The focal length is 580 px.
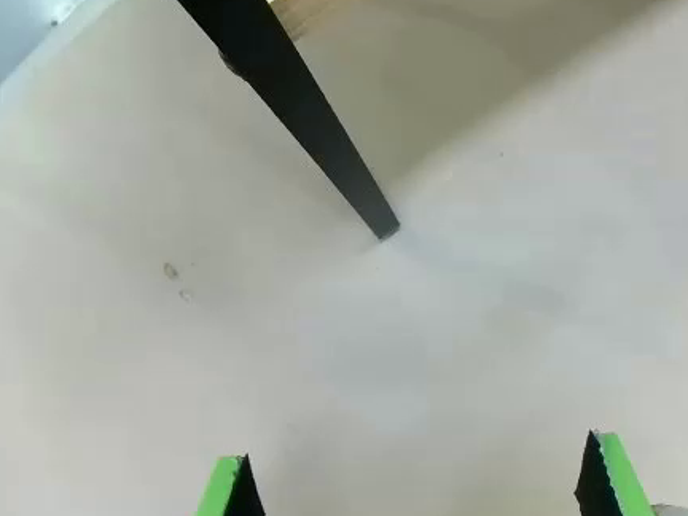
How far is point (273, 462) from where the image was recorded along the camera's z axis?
0.240m

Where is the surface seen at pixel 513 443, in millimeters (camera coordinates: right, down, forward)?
(69, 76, 221)

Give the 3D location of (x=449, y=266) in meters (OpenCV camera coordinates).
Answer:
(0.044, 0.004, 0.239)

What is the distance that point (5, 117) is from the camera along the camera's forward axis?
0.308 meters

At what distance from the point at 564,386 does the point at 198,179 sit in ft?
0.626

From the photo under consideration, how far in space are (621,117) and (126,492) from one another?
29.3cm

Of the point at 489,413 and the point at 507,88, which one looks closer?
the point at 489,413

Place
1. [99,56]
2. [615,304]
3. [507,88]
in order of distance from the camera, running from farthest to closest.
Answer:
1. [99,56]
2. [507,88]
3. [615,304]

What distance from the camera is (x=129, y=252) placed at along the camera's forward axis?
272mm

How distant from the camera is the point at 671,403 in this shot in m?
0.210

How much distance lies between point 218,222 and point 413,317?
100mm

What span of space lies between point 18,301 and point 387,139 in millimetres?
215

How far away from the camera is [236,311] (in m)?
0.255

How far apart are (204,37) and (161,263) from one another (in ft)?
0.396

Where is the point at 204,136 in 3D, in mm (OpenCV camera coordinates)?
(-68, -60, 274)

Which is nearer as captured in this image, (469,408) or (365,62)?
(469,408)

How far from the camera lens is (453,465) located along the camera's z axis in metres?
0.225

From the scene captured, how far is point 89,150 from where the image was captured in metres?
0.288

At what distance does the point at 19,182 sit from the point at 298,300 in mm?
185

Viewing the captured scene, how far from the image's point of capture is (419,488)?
0.226m

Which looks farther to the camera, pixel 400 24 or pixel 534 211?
pixel 400 24

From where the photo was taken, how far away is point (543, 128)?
241mm

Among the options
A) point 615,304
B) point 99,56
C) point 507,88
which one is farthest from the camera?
point 99,56
